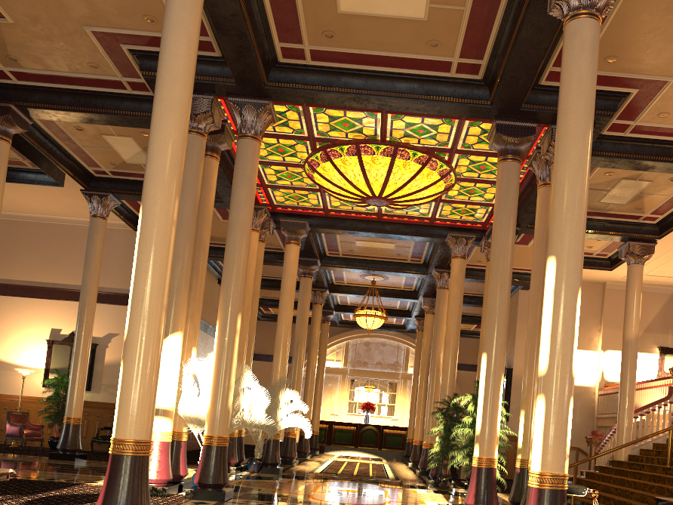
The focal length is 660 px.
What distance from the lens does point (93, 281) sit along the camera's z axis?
15.0m

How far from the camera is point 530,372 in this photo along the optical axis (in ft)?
33.0

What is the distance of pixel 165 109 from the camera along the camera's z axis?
22.1ft

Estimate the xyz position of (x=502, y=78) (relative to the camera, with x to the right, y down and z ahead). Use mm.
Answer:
(2157, -2246, 9083)

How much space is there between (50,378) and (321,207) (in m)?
8.82

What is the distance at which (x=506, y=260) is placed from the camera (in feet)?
31.8

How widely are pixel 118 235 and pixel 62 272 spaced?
1.81m

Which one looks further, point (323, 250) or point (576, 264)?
point (323, 250)

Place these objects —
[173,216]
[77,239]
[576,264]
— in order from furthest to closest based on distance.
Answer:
[77,239] > [173,216] > [576,264]

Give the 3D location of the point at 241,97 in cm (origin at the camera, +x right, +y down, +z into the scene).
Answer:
(-141, -220, 1037)

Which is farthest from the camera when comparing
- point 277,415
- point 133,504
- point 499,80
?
point 277,415

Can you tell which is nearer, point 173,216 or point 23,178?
point 173,216

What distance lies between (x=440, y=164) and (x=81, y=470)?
28.2ft

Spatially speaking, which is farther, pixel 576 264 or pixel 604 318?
pixel 604 318

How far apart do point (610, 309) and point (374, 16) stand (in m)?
14.5

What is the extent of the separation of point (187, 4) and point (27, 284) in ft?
46.0

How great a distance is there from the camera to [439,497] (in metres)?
11.7

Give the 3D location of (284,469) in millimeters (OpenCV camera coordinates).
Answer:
(-1292, 5417, 16029)

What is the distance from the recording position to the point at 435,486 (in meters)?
14.0

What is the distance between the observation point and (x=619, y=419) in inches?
548

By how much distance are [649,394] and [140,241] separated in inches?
547

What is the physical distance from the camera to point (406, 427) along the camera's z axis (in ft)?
89.3

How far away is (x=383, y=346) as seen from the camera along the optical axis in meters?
31.2
